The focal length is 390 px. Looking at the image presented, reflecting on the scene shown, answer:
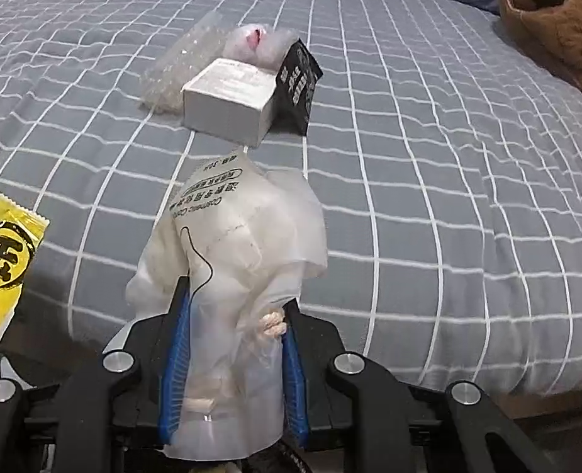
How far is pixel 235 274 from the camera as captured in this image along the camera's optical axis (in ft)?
0.358

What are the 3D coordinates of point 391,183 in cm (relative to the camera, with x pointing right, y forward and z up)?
(8.0, 30.0, 4.0)

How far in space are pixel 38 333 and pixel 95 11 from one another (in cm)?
49.5

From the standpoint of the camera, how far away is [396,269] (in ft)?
0.821

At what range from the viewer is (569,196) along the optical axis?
13.40 inches

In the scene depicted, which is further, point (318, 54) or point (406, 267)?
point (318, 54)

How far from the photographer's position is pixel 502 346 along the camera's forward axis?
9.79 inches

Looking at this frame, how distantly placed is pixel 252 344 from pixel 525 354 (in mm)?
248

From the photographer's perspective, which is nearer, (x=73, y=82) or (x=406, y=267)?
(x=406, y=267)

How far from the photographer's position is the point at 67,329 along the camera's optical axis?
22.9cm

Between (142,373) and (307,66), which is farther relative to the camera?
(307,66)

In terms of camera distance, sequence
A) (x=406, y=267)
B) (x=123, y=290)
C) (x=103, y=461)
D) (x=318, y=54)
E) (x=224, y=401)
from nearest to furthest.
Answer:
(x=103, y=461) < (x=224, y=401) < (x=123, y=290) < (x=406, y=267) < (x=318, y=54)

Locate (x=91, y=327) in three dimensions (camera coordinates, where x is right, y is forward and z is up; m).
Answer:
(-0.129, 0.228, -0.064)

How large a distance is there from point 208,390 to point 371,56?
1.521 ft

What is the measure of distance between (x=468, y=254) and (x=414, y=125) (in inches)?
6.31

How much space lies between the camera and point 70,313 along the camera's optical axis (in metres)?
0.225

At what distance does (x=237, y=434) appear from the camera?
0.104 metres

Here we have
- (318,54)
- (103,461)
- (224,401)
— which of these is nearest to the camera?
(103,461)

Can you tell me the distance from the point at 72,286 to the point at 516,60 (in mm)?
767

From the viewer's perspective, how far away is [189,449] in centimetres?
10.3

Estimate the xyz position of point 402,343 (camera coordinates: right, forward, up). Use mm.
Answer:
(74, 240, -70)

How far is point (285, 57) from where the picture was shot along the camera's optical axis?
321 millimetres

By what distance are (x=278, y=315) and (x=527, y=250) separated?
0.901ft
